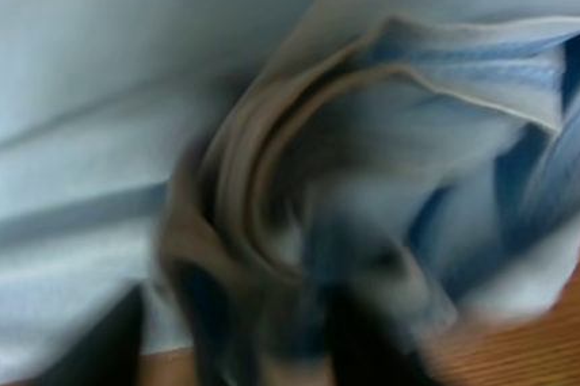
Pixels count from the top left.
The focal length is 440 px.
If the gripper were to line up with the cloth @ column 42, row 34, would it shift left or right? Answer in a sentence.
Measured against the claw, the cloth @ column 42, row 34 lies left.
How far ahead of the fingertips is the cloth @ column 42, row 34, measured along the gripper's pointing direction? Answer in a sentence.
Along the gripper's pointing direction, the cloth @ column 42, row 34 lies ahead of the fingertips by 6.2 cm.
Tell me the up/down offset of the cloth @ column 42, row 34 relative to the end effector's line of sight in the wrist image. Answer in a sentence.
The vertical component of the cloth @ column 42, row 34's offset from the gripper axis, in the wrist image, is 4.6 cm up.
